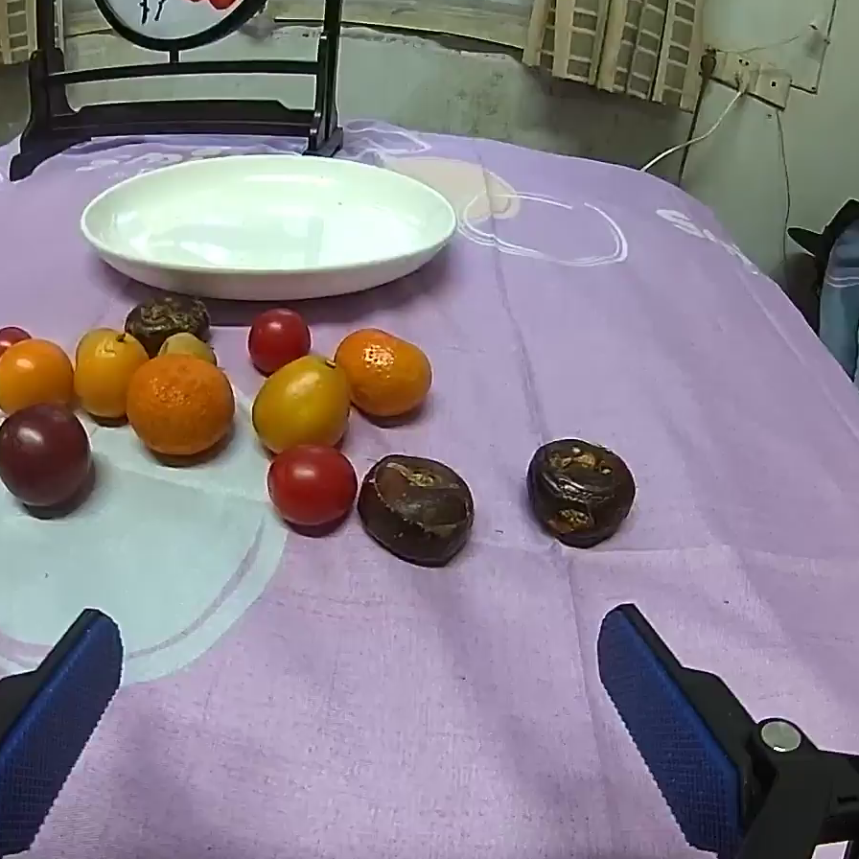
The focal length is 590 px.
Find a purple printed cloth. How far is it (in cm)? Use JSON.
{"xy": [361, 793], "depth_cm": 13.9}
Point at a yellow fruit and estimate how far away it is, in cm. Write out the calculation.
Location: (303, 404)
Opposite edges: (252, 410), (349, 396)
Size in the image = sqrt((349 - 252)^2 + (410 - 396)^2) = 98 px
Actual size: about 3.8 cm
Depth = focal length * actual size / size in the image = 590 * 3.8 / 98 = 22.9 cm
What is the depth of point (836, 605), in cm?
18.3
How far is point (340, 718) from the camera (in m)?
0.156
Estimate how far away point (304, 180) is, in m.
0.461
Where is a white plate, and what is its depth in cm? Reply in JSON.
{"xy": [228, 226], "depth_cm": 40.4}
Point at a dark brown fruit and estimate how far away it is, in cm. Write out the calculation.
Location: (415, 503)
Opposite edges: (359, 488), (470, 528)
Size in the image = sqrt((470 - 359)^2 + (528 - 488)^2) = 118 px
Actual size: about 4.0 cm
Depth = focal length * actual size / size in the image = 590 * 4.0 / 118 = 20.0 cm
